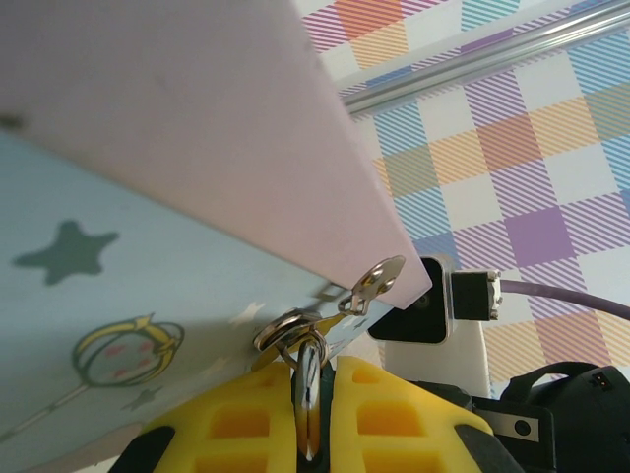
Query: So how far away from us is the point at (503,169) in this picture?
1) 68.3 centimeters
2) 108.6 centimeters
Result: 1
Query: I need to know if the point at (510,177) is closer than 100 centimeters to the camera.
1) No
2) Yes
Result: 2
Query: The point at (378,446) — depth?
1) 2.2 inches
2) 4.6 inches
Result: 1
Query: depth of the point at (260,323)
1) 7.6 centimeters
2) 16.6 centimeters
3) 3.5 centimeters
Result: 1
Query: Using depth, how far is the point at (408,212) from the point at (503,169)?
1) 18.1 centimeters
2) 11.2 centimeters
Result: 1
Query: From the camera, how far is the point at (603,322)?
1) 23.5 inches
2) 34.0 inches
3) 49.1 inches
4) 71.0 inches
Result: 1
